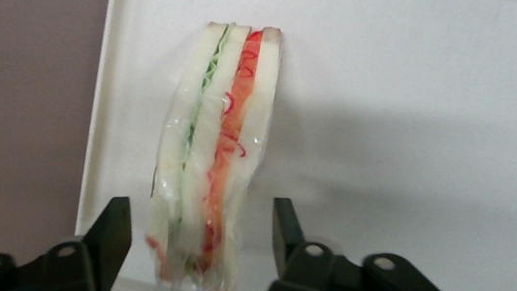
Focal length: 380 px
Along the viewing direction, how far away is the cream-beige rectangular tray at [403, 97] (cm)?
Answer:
Somewhere near 23.7 cm.
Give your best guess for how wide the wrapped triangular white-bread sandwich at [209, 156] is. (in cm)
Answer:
Probably around 4.7 cm.
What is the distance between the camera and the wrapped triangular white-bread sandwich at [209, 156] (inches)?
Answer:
Estimated at 6.7 in.
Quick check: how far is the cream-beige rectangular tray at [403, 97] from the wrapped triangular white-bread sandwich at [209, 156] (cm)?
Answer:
It comes to 13.8 cm.
